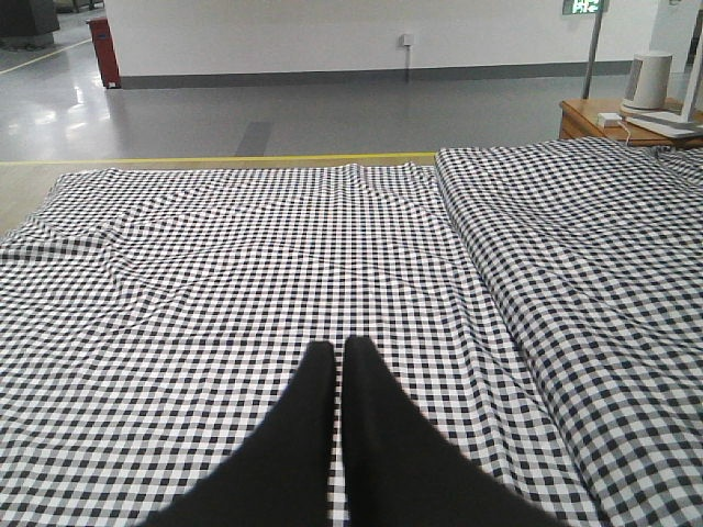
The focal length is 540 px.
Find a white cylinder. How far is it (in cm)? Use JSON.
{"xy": [645, 93], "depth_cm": 180.0}
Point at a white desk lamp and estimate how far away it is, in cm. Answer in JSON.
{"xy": [672, 125], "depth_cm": 165.6}
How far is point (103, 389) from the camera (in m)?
0.752
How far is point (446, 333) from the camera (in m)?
0.833
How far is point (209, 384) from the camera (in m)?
0.749
